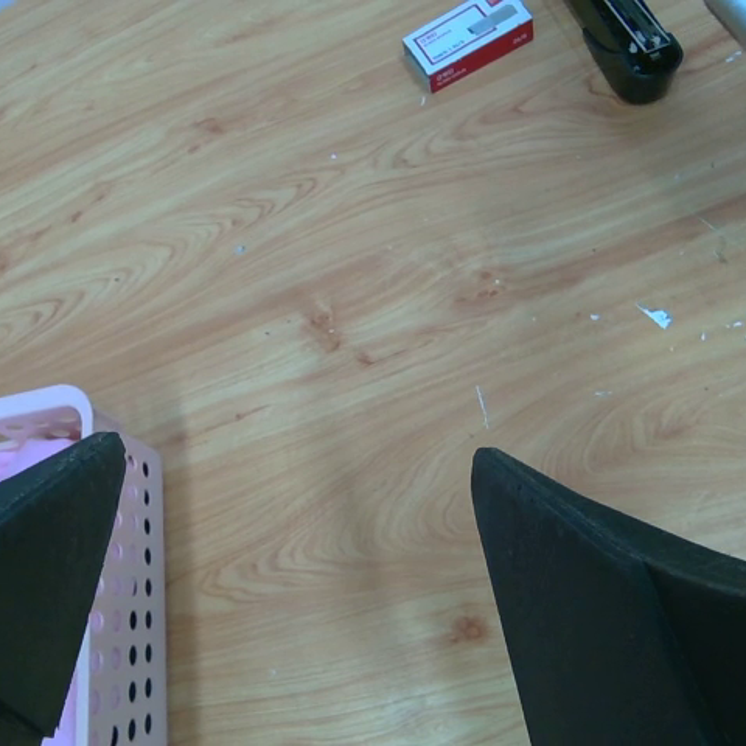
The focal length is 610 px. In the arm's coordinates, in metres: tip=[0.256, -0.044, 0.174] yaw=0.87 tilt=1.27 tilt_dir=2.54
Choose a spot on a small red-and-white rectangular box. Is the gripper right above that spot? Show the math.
Small red-and-white rectangular box: at (479, 31)
Spot straight below the gripper: (399, 538)
Offset right in the picture: about 0.064 m
Offset up in the picture: about 0.292 m
Picture right, in the arm's axes = (cos(yaw), sin(yaw)) = (cos(0.87), sin(0.87)) = (0.645, 0.764)
Picture up, in the arm's axes = (-sin(yaw), cos(yaw)) = (-0.764, 0.645)
Move = offset right * picture right + offset up * picture up = 0.064 * (0.645, 0.764) + 0.292 * (-0.764, 0.645) = (-0.182, 0.237) m
Target = tip + move = (0.256, -0.044) + (-0.182, 0.237) = (0.074, 0.193) m
Distance to move = sqrt((-0.182)^2 + 0.237^2) = 0.299 m
Lined up (within 0.02 m)? 0.299 >= 0.02, so no
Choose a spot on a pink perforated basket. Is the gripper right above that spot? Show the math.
Pink perforated basket: at (117, 703)
Spot straight below the gripper: (399, 538)
Offset right in the picture: about -0.112 m
Offset up in the picture: about -0.072 m
Picture right, in the arm's axes = (cos(yaw), sin(yaw)) = (cos(0.87), sin(0.87)) = (0.645, 0.764)
Picture up, in the arm's axes = (-sin(yaw), cos(yaw)) = (-0.764, 0.645)
Move = offset right * picture right + offset up * picture up = -0.112 * (0.645, 0.764) + (-0.072) * (-0.764, 0.645) = (-0.017, -0.132) m
Target = tip + move = (0.256, -0.044) + (-0.017, -0.132) = (0.239, -0.176) m
Distance to move = sqrt((-0.017)^2 + (-0.132)^2) = 0.133 m
Lined up (within 0.02 m)? 0.133 >= 0.02, so no
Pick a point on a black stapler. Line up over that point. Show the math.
Black stapler: at (637, 55)
Spot straight below the gripper: (399, 538)
Offset right in the picture: about 0.139 m
Offset up in the picture: about 0.238 m
Picture right, in the arm's axes = (cos(yaw), sin(yaw)) = (cos(0.87), sin(0.87)) = (0.645, 0.764)
Picture up, in the arm's axes = (-sin(yaw), cos(yaw)) = (-0.764, 0.645)
Move = offset right * picture right + offset up * picture up = 0.139 * (0.645, 0.764) + 0.238 * (-0.764, 0.645) = (-0.092, 0.260) m
Target = tip + move = (0.256, -0.044) + (-0.092, 0.260) = (0.164, 0.216) m
Distance to move = sqrt((-0.092)^2 + 0.260^2) = 0.276 m
Lined up already (within 0.02 m)? 0.276 >= 0.02, so no
